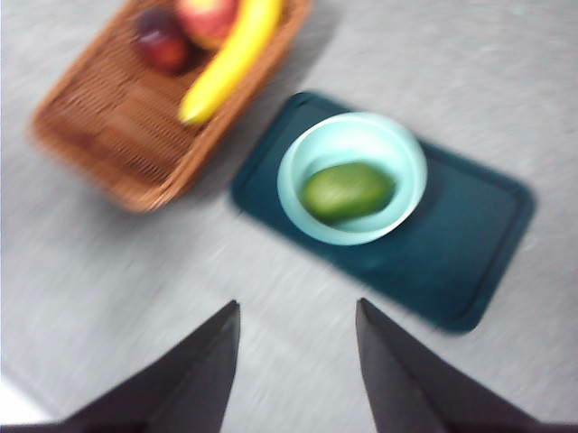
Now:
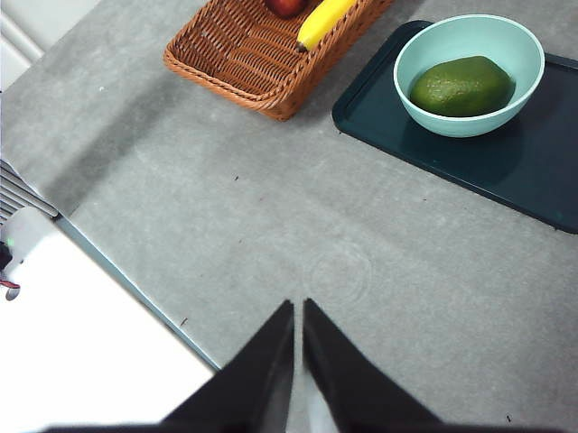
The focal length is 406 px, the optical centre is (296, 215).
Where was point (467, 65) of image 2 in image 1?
[352, 173]
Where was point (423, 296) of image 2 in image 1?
[319, 399]
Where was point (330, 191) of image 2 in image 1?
[230, 284]
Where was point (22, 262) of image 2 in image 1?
out of view
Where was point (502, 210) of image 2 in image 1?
[388, 307]
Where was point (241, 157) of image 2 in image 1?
[133, 241]
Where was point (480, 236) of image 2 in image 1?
hidden
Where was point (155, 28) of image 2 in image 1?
[20, 65]
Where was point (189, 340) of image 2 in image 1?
out of view
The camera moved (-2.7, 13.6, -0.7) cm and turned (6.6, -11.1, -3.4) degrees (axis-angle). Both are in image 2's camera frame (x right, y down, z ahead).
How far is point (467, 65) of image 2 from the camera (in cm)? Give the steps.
In image 1: (352, 173)
Lens distortion: small
Corrected for the turn = (352, 173) rotated by (-6.6, 11.1, 3.4) degrees = (436, 225)
Shift in y = 225 - 65 = 160 px
Pixels from centre = 225 - 215 = 10 px
Depth = (focal length × move down - pixels from centre × move ahead) / shift = (406 × 13.6 - 10 × (-0.7)) / 160 = (5521.6 - (-7)) / 160 = 5528.6 / 160 = 34.6 cm
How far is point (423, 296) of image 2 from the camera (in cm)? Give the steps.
In image 1: (319, 399)
Lens distortion: small
Corrected for the turn = (319, 399) rotated by (-6.6, 11.1, 3.4) degrees = (390, 469)
Shift in y = 469 - 296 = 173 px
Pixels from centre = 469 - 215 = 254 px
Depth = (focal length × move down - pixels from centre × move ahead) / shift = (406 × 13.6 - 254 × (-0.7)) / 173 = (5521.6 - (-177.8)) / 173 = 5699.4 / 173 = 32.9 cm
